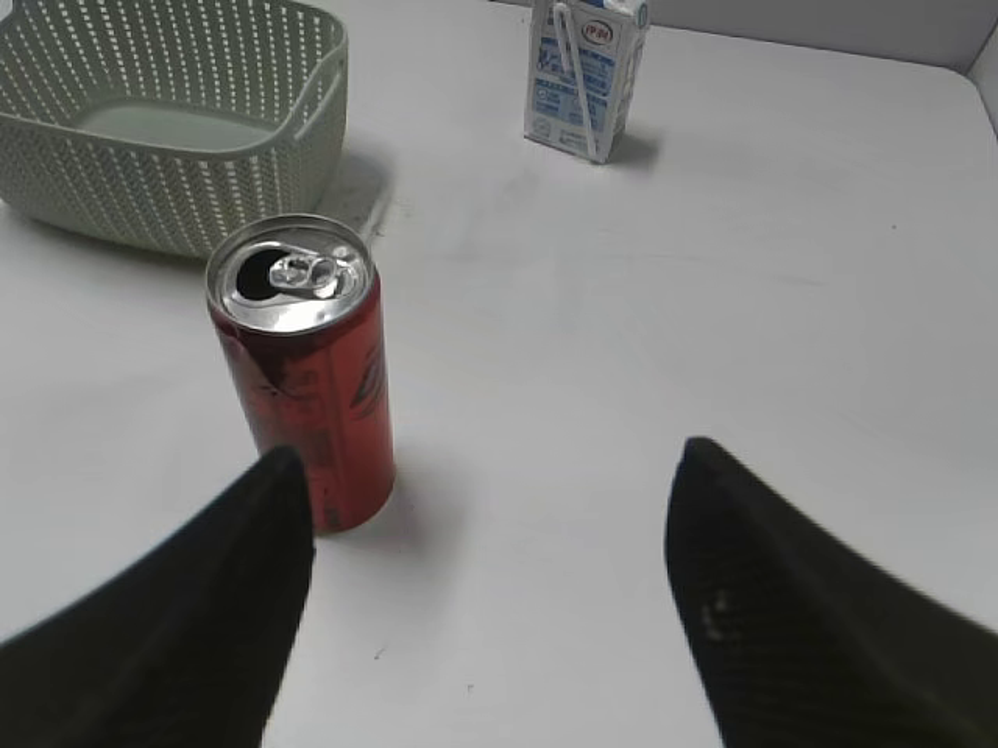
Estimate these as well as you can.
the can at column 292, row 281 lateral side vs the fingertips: left
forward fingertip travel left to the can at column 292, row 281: 13.3 centimeters
